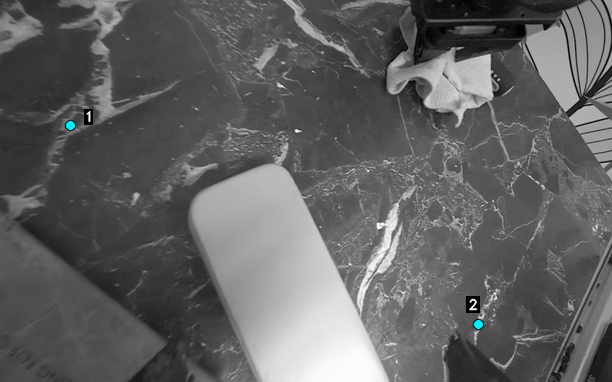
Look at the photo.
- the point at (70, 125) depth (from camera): 19.3cm
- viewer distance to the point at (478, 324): 26.2cm
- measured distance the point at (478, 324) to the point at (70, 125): 34.1cm
